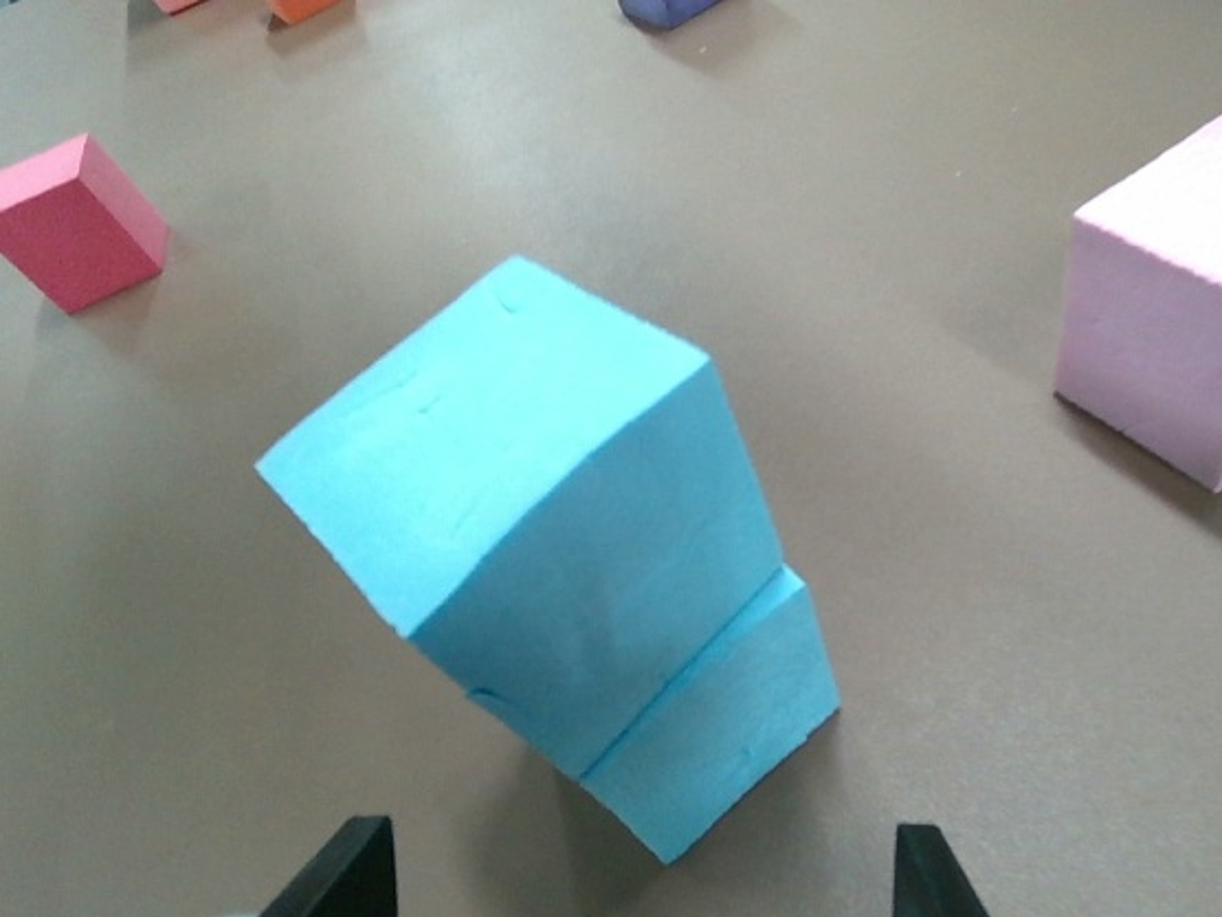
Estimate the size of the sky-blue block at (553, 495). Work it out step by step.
Physical span ≈ 7.6 cm
Edges: (402, 343), (701, 644)
Span in pixels = √((701 - 402)² + (644 - 343)²) = 424 px
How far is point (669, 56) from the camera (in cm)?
47.9
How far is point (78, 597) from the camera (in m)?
0.327
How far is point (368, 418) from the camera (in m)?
0.134
